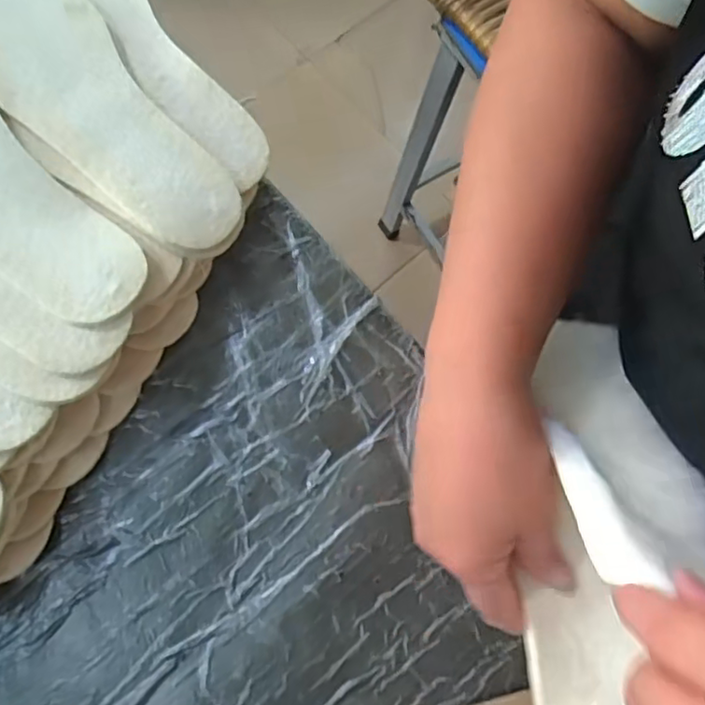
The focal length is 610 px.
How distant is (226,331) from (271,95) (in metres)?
1.067

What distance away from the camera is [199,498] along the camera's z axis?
0.370 metres

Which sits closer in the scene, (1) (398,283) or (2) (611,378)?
(2) (611,378)

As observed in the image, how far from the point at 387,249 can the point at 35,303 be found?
1001 mm

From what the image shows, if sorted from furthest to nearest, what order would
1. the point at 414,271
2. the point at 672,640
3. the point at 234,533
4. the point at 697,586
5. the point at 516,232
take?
the point at 414,271 → the point at 234,533 → the point at 516,232 → the point at 697,586 → the point at 672,640

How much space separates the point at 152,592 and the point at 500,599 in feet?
0.649

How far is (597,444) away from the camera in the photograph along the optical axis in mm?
317

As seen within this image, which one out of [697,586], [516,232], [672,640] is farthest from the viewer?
[516,232]

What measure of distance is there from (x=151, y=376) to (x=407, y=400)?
6.38 inches

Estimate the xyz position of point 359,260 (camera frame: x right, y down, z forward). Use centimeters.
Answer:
(1.4, -19.3, 126.7)

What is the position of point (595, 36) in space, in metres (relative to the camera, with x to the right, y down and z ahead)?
(0.105, -0.137, 0.268)

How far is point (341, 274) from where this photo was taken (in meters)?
0.408

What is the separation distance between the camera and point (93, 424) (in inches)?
14.06

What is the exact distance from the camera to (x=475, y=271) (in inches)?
11.32

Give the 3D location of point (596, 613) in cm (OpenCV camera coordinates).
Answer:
(12.0, 12.9, 31.1)

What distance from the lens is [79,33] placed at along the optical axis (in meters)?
0.376

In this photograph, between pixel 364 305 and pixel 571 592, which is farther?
pixel 364 305

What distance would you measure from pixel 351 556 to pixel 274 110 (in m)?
1.166

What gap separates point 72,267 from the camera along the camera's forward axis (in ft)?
1.079

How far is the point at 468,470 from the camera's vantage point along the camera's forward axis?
0.281m

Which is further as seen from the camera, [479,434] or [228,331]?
[228,331]

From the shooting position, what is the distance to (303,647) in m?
0.356

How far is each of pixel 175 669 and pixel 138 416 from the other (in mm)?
146
